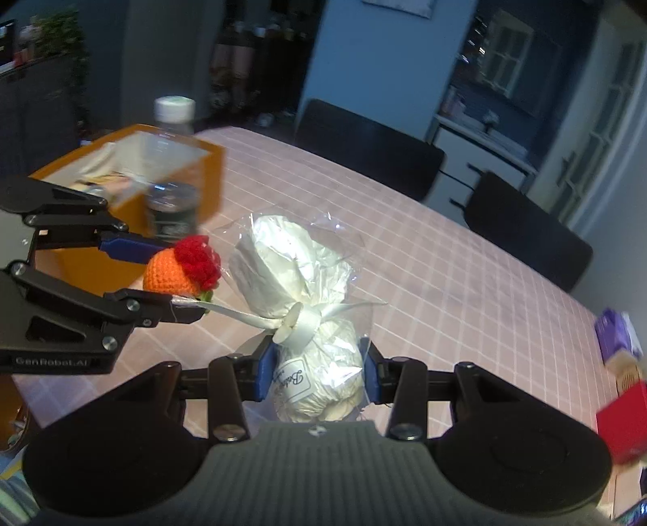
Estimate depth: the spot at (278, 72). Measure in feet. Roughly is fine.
9
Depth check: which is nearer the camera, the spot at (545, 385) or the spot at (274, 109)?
spot at (545, 385)
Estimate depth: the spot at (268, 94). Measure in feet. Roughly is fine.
9
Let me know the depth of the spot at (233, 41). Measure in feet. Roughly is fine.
7
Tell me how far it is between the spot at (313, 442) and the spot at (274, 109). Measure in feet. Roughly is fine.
12
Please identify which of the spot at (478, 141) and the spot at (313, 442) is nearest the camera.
spot at (313, 442)
